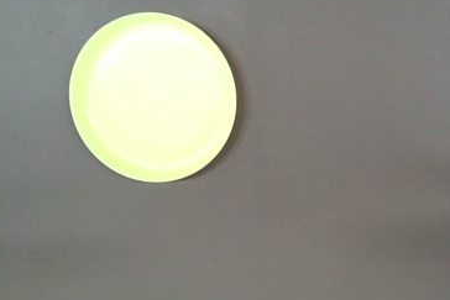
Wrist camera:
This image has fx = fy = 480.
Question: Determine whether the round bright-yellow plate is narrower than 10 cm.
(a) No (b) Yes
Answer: a

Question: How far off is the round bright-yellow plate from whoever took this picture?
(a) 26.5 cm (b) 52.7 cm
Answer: b

